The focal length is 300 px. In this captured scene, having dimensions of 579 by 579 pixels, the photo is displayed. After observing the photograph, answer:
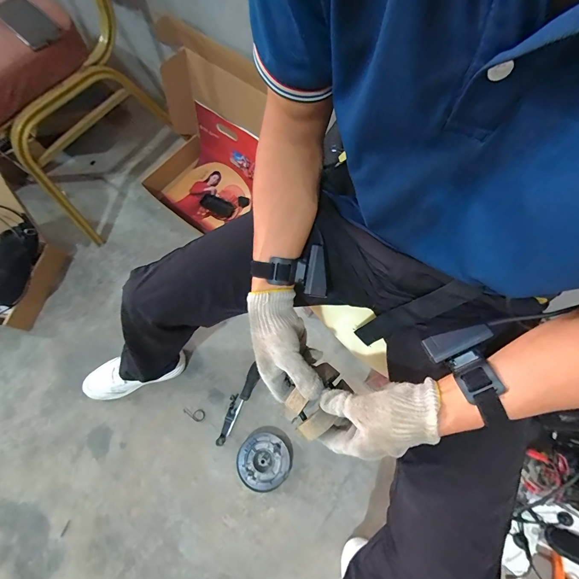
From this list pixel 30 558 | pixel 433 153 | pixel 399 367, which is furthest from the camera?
pixel 30 558

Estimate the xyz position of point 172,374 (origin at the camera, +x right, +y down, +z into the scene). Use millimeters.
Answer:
(-325, 235, 830)

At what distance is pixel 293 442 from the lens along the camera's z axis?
77.2 cm

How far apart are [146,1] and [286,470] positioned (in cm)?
118.3

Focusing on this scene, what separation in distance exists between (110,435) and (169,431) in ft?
0.504

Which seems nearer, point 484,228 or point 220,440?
point 484,228

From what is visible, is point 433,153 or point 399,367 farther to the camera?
point 399,367

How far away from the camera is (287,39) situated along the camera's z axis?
246mm

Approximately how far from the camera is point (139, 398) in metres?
0.817

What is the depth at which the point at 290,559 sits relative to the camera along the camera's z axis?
695 millimetres

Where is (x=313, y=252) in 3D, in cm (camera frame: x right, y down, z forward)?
(3.2, -5.1, 40.6)

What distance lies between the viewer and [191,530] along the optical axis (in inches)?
28.25

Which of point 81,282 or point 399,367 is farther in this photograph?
point 81,282

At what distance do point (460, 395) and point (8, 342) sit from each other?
46.37 inches

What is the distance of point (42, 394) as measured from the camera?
827 mm

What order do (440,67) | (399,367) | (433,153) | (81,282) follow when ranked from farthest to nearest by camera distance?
(81,282), (399,367), (433,153), (440,67)

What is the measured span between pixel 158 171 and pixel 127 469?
899 millimetres

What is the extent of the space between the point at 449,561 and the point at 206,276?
45.0cm

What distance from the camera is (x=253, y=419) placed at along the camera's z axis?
2.650 ft

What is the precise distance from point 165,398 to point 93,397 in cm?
19.0

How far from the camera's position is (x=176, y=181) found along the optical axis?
1081 mm

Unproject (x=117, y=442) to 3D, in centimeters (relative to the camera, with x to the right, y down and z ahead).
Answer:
(-44.9, 39.9, 78.3)

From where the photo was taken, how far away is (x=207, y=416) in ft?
2.644
